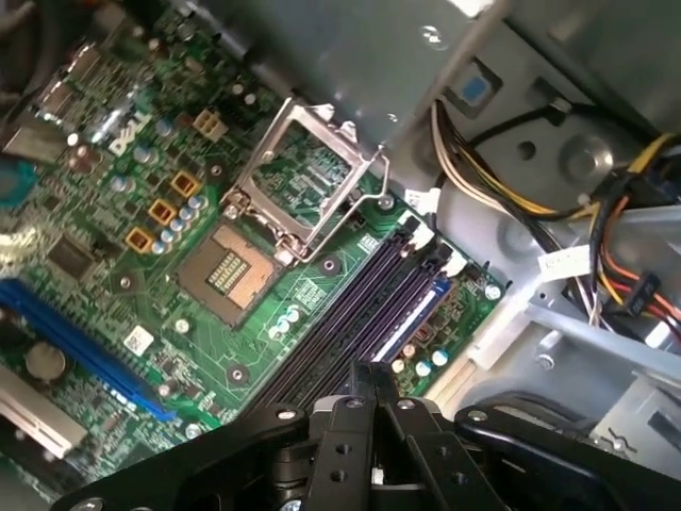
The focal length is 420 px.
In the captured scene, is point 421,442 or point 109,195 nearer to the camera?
point 421,442

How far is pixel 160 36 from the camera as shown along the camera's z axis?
20.7 centimetres

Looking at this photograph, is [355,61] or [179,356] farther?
[179,356]

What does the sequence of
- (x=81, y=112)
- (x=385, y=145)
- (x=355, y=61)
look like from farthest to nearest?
(x=81, y=112) → (x=385, y=145) → (x=355, y=61)

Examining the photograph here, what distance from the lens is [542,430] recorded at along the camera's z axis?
0.330ft

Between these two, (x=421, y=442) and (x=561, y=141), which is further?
(x=561, y=141)

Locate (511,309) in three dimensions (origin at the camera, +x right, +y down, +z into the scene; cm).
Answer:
(9.1, 2.6, 22.5)

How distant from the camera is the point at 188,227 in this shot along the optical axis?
0.699ft

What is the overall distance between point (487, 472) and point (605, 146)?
0.643 feet

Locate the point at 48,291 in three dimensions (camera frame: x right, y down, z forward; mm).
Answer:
(-152, 16, 215)

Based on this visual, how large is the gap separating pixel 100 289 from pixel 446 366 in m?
0.187

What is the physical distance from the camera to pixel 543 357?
192 mm

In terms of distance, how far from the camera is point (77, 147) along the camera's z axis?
20.9 cm

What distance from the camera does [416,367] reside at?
21.1 centimetres

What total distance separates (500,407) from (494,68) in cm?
18.3

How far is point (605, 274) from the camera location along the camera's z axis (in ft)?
0.629

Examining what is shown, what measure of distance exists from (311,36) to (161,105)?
4.34 inches

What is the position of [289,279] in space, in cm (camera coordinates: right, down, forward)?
(-2.6, 1.0, 21.6)

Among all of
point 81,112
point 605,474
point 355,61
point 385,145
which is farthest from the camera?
point 81,112

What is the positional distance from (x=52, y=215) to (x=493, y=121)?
9.21 inches

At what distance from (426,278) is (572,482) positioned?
0.130m

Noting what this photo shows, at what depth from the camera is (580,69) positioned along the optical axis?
21.2 cm

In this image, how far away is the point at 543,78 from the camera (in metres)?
0.220
